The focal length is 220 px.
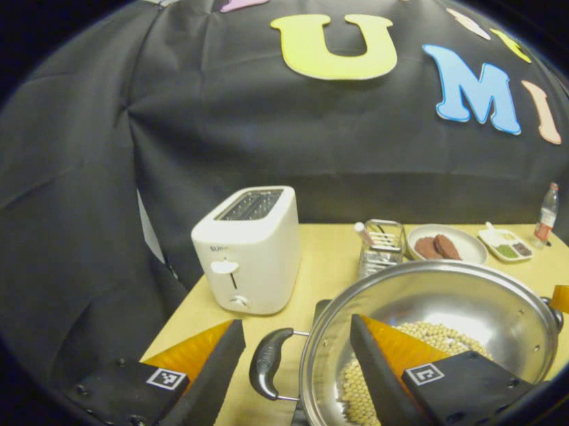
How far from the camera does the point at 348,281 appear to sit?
0.416m

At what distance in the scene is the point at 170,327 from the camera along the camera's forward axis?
0.303 meters

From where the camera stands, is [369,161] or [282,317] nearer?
[282,317]

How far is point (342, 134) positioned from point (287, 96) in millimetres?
183

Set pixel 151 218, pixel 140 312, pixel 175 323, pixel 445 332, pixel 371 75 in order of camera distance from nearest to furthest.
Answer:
1. pixel 445 332
2. pixel 175 323
3. pixel 371 75
4. pixel 140 312
5. pixel 151 218

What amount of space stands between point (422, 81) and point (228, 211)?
627mm

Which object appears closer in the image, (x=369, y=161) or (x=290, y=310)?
(x=290, y=310)

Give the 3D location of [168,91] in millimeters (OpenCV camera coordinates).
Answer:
(-350, -424, 503)

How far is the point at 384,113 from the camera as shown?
0.476 m

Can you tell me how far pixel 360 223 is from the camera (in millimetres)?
313

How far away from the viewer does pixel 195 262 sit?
0.798 meters

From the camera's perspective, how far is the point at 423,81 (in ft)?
1.330

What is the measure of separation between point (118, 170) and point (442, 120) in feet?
3.071

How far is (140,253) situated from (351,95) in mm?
784

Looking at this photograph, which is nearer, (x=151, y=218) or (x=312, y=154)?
(x=312, y=154)

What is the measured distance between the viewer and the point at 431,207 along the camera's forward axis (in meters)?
0.563

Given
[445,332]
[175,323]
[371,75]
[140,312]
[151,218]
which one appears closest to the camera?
[445,332]

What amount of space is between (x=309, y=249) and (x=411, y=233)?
0.886 feet

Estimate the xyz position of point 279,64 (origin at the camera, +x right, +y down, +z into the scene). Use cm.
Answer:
(-1.6, -45.1, 45.7)

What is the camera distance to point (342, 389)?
161 mm

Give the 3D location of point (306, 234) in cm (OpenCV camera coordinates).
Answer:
(6.1, 6.8, 60.4)

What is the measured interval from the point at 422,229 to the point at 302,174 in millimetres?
374

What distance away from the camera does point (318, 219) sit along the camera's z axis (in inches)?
25.53
